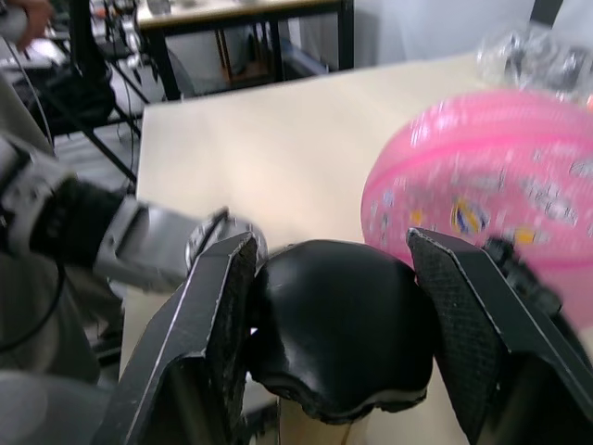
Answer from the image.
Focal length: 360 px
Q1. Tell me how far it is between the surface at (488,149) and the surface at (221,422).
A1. roughly 19.8 centimetres

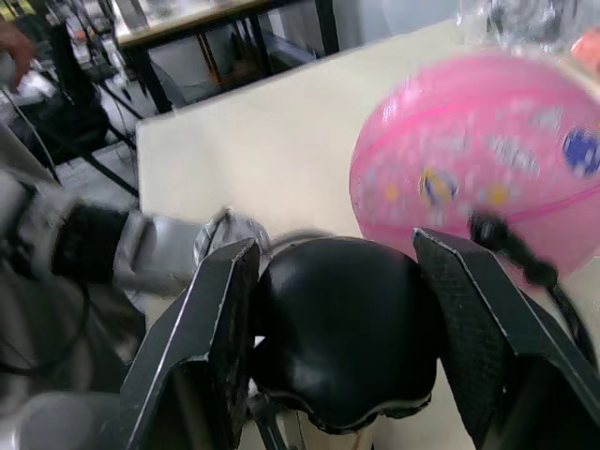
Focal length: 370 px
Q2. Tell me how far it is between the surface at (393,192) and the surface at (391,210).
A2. roughly 1.2 centimetres

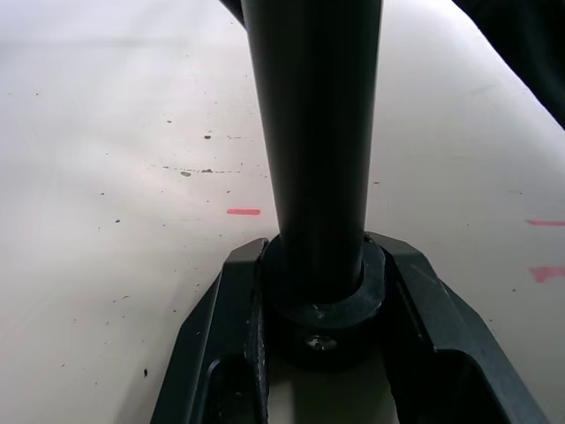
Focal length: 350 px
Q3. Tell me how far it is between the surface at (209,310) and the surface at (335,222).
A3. roughly 2.9 centimetres

